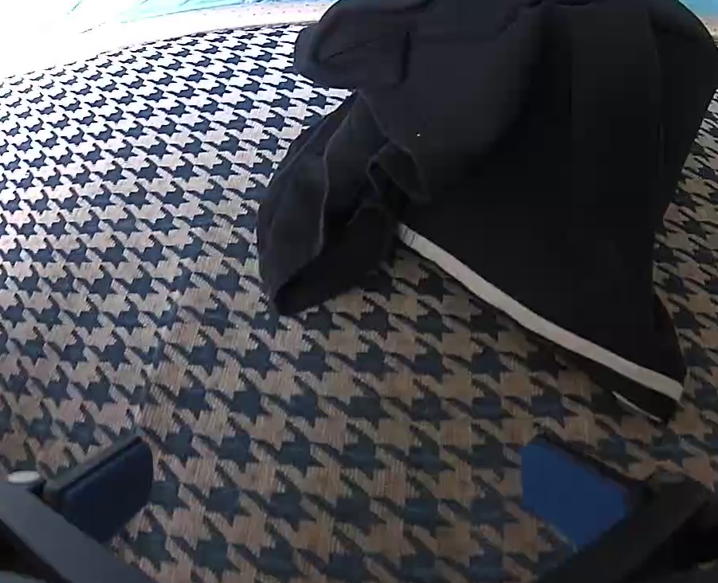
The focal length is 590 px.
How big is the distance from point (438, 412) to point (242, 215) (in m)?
0.155

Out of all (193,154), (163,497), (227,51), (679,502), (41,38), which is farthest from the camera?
(41,38)

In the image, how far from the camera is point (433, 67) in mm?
278

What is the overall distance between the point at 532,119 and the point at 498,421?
12.7 cm

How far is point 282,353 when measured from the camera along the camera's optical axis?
0.832ft

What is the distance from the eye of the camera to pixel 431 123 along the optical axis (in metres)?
0.254

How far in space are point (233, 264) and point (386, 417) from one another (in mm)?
114

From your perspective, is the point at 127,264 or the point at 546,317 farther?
the point at 127,264

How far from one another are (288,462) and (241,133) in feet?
0.734

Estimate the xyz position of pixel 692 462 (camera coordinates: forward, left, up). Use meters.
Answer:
(0.199, -0.130, -0.066)

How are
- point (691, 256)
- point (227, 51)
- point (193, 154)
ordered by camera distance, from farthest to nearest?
point (227, 51), point (193, 154), point (691, 256)

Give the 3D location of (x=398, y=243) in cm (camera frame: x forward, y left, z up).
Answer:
(29.2, -1.9, 2.4)

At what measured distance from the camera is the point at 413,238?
0.273m

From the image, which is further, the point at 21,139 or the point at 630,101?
the point at 21,139

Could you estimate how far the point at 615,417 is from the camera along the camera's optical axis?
0.217 meters

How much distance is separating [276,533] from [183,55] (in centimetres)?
38.5

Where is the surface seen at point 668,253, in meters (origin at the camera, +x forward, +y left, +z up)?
(0.277, -0.159, 0.020)

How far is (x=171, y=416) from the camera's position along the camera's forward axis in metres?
0.233

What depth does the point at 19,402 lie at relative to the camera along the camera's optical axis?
0.244m

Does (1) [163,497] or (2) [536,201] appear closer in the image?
(1) [163,497]

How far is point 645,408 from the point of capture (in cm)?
20.7

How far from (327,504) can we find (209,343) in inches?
3.68

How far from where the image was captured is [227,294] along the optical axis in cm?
27.7
